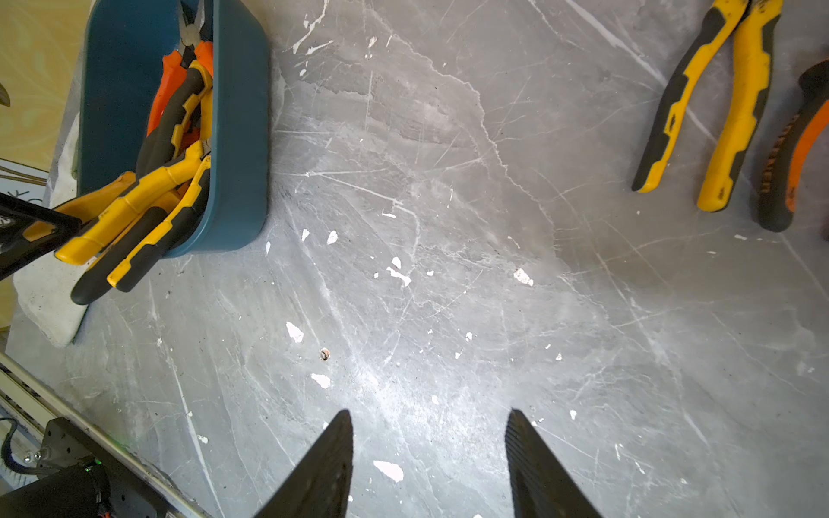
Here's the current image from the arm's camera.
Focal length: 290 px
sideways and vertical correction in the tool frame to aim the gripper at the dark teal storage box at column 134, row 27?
Shift 11.2 inches left and 5.9 inches up.
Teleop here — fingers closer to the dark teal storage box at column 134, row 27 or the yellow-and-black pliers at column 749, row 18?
The yellow-and-black pliers are nearer.
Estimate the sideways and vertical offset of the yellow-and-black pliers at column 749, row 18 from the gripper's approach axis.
It's 7.8 inches right and 5.2 inches up.
